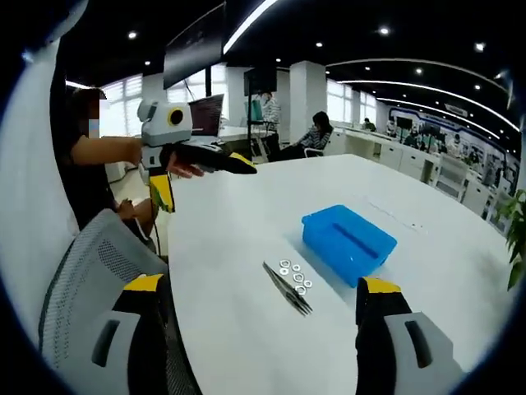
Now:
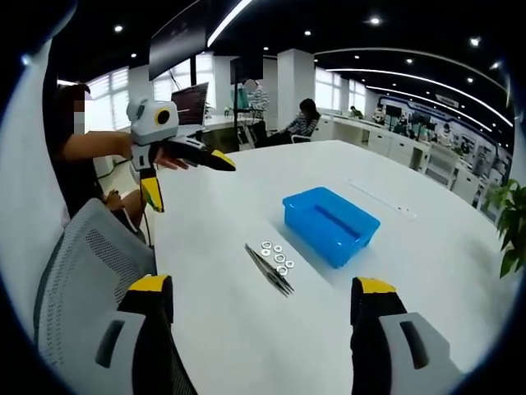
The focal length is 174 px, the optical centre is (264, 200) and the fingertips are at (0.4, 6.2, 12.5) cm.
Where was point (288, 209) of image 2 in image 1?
[306, 227]
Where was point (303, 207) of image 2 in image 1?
[322, 225]
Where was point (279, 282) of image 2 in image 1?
[297, 302]
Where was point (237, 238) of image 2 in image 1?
[255, 255]
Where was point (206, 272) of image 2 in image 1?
[222, 289]
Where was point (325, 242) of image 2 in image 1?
[342, 261]
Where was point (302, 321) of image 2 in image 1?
[318, 340]
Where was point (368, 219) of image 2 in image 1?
[385, 238]
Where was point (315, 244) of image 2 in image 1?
[333, 264]
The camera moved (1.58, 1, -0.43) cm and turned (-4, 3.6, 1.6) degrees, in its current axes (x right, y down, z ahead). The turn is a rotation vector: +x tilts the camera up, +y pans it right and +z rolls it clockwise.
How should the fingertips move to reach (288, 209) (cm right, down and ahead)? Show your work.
In image 1: (306, 227)
Lens distortion: small
Without the rotation = (306, 227) rotated by (4, -3.6, -1.6) degrees = (295, 213)
Shift in x = 295 - 288 = 7 px, too small to triangulate
Depth ≈ 33.2 cm
Right of the camera = (x - centre x) * depth / focal length = (288 - 264) * 33.2 / 174 = 4.6 cm
Down from the camera = (y - centre y) * depth / focal length = (209 - 200) * 33.2 / 174 = 1.7 cm
From the fingertips = (right, down, depth) - fingertips = (4.6, 1.7, 33.2) - (0.4, 6.2, 12.5) = (4.2, -4.5, 20.7) cm
Between the fingers? no
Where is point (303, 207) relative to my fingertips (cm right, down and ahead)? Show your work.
In image 1: (322, 225)
Lens distortion: small
Without the rotation = (322, 225) rotated by (4, -3.6, -1.6) degrees = (310, 211)
Shift in x = 310 - 303 = 7 px, too small to triangulate
Depth ≈ 37.6 cm
Right of the camera ≈ 8.7 cm
Down from the camera ≈ 1.6 cm
From the fingertips = (right, down, depth) - fingertips = (8.7, 1.6, 37.6) - (0.4, 6.2, 12.5) = (8.3, -4.6, 25.1) cm
Between the fingers? no
